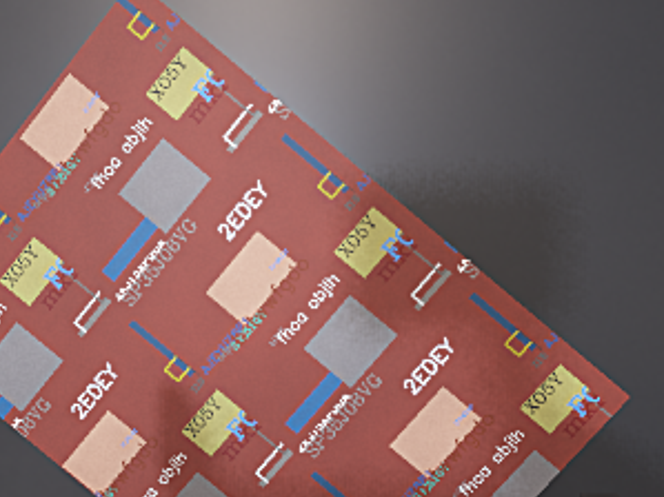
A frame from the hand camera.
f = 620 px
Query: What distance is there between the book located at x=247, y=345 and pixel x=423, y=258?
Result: 2.1 in.
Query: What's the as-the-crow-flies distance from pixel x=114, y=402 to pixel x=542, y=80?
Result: 6.2 in.
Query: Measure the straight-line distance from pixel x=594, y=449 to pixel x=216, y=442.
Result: 4.7 in.
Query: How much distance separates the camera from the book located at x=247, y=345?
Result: 6.6 in.
